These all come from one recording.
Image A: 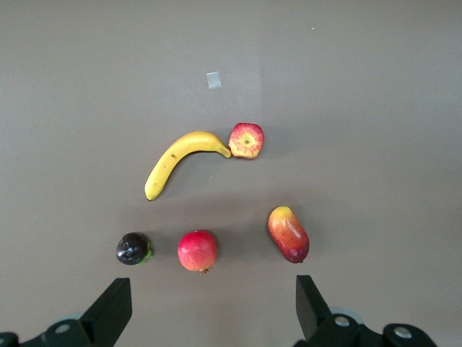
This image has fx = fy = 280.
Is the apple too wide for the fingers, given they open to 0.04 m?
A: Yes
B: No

A: Yes

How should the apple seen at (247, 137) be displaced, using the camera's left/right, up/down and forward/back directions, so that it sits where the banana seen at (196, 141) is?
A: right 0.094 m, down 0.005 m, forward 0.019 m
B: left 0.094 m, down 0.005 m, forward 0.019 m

B: left 0.094 m, down 0.005 m, forward 0.019 m

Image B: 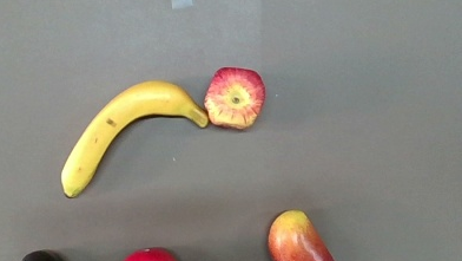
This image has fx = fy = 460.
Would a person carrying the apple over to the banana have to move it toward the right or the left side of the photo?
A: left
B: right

A: left

